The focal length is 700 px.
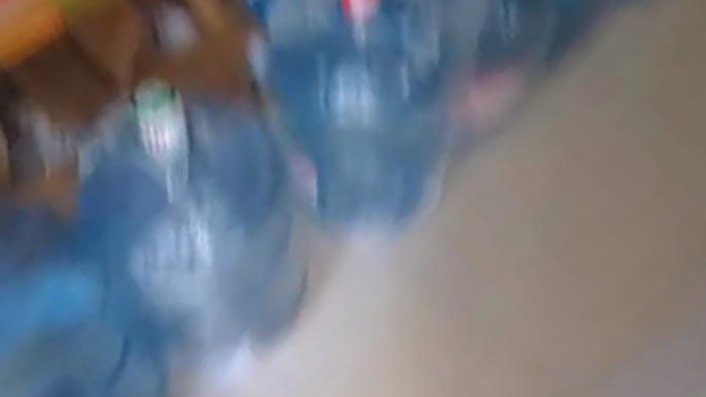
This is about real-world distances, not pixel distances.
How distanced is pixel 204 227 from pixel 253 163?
11.7 cm

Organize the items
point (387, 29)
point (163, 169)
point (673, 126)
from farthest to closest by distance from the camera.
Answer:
1. point (673, 126)
2. point (387, 29)
3. point (163, 169)

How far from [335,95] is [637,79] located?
1.396m

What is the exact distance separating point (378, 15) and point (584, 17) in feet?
2.151

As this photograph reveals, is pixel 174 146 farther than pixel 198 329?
No

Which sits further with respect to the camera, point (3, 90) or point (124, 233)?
point (3, 90)

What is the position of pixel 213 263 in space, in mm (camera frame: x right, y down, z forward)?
(-170, 79, 855)

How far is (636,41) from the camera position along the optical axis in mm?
2057

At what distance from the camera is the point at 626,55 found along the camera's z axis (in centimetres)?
206.4

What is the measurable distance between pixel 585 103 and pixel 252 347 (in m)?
1.259

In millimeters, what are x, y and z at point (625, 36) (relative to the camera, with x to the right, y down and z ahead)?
(800, -476, 2055)

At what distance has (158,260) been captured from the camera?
818mm

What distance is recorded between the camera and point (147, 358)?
3.320 feet

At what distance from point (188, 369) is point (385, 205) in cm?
39.9

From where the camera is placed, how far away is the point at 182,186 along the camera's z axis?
814 millimetres

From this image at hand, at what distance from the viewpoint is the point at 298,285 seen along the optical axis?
1112 millimetres

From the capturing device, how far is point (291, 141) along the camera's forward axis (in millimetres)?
1059

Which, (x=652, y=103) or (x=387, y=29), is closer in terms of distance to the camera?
(x=387, y=29)

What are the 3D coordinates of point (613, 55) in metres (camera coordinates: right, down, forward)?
(0.769, -0.422, 2.062)

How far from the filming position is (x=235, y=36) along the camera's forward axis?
3.885ft

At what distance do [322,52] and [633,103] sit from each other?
1301 millimetres

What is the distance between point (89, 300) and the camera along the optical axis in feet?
2.765

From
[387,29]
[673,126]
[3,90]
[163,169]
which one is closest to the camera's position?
[163,169]
